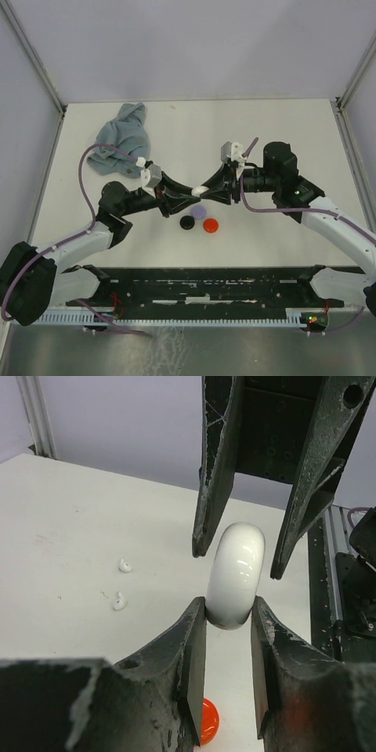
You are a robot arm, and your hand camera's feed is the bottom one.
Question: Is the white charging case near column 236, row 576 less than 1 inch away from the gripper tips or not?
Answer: No

